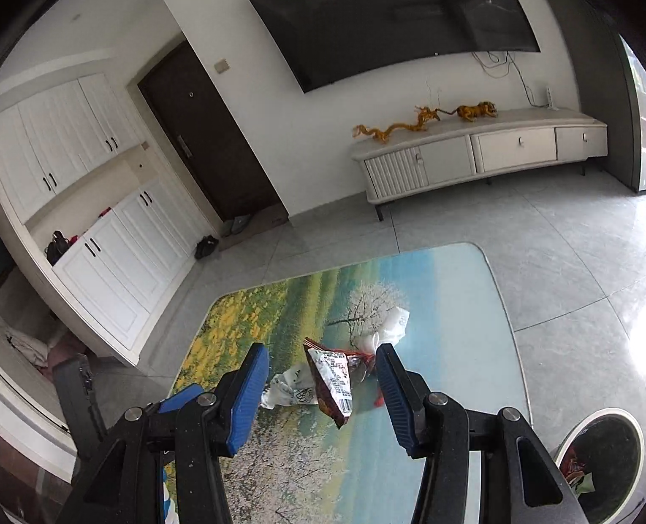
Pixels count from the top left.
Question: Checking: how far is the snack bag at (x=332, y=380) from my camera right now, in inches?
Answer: about 9.6 inches

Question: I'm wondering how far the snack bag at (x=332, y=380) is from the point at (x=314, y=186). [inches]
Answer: about 61.6 inches

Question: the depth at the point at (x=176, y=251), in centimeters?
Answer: about 212.5 centimeters

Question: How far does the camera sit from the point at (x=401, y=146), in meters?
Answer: about 1.168 meters

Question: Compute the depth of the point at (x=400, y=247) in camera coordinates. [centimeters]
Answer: about 121.1 centimeters

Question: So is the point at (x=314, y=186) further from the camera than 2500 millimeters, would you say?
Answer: no

